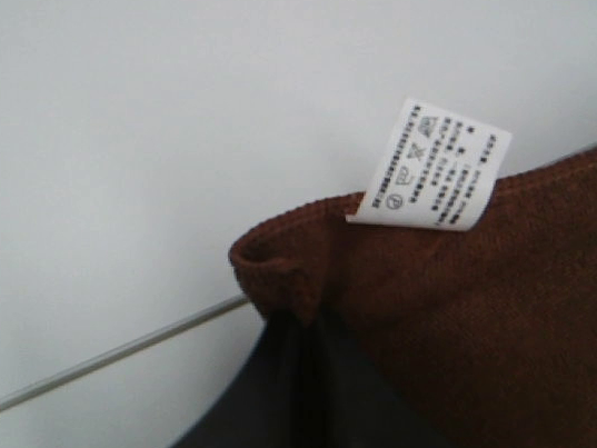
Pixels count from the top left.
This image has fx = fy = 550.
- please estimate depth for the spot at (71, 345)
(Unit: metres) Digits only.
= 0.193
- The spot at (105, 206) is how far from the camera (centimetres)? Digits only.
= 22.1
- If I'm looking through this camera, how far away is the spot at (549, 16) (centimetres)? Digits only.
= 26.5
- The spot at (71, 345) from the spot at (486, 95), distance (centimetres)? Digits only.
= 19.6
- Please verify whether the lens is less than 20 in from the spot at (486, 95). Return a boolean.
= True
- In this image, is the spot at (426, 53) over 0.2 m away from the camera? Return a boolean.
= True
